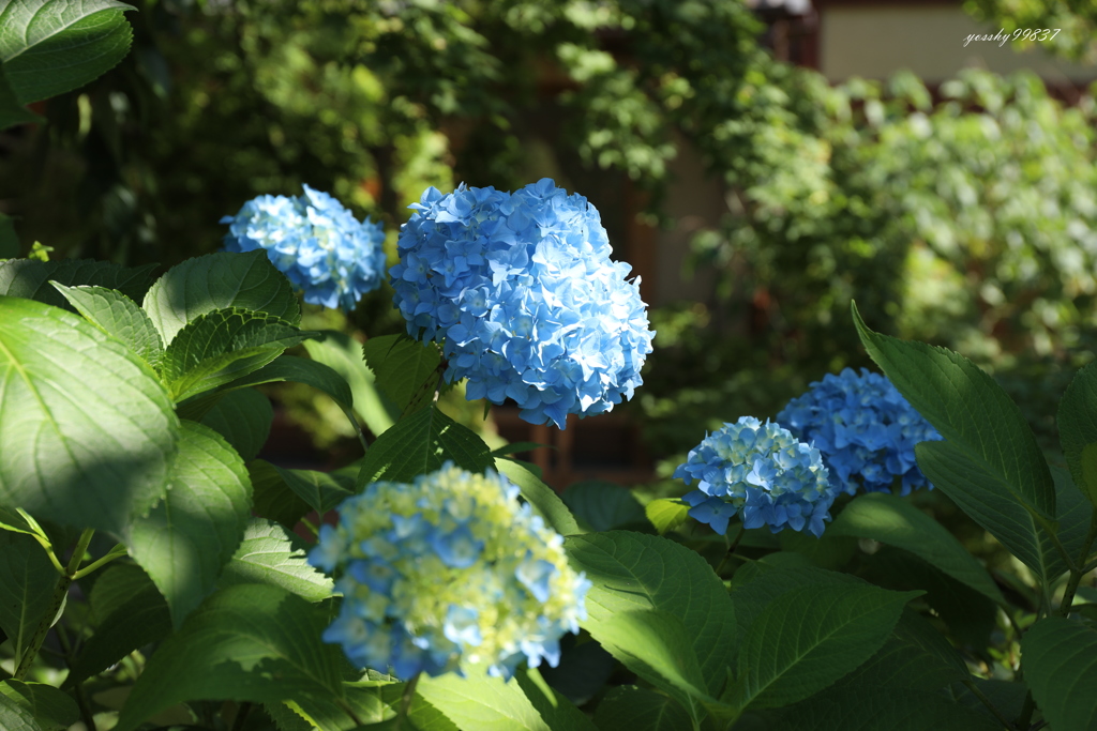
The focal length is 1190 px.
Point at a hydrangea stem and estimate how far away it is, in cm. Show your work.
Position in the image: (54, 604)
Opposite edges: (17, 680), (90, 529)
Size in pixels = √((90 - 17)² + (680 - 529)²) = 168 px
Physical size ≈ 9.7 cm
Depth = focal length · physical size / size in pixels = 1190 · 9.7 / 168 = 68.7 cm
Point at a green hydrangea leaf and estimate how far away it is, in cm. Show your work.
Position in the image: (194, 519)
Opposite edges: (175, 625), (219, 435)
Size in pixels = √((219 - 175)² + (625 - 435)²) = 195 px
Physical size ≈ 9.5 cm
Depth = focal length · physical size / size in pixels = 1190 · 9.5 / 195 = 58.0 cm
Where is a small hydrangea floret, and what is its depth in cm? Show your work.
Position in the image: (449, 577)
Opposite edges: (311, 554), (583, 600)
Size in pixels = √((583 - 311)² + (600 - 554)²) = 276 px
Physical size ≈ 12.0 cm
Depth = focal length · physical size / size in pixels = 1190 · 12.0 / 276 = 51.7 cm
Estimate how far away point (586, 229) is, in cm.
77.6
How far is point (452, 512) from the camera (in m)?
0.520
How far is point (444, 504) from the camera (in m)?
0.526
